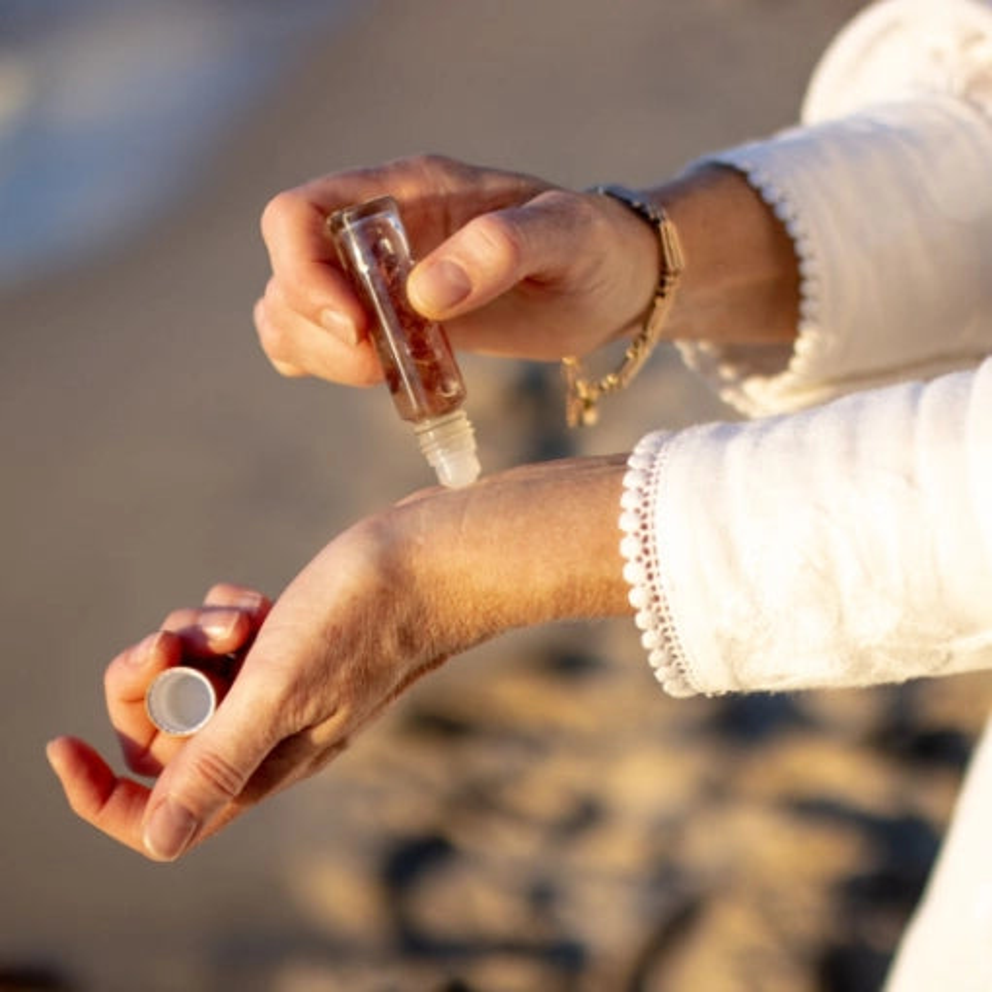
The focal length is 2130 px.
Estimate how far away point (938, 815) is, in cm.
76.6
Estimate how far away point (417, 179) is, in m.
0.562
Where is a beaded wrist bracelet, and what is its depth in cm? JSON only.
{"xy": [650, 329], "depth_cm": 60.6}
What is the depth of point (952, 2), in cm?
59.2
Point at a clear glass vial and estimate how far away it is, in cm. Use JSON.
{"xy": [405, 337], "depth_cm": 53.5}
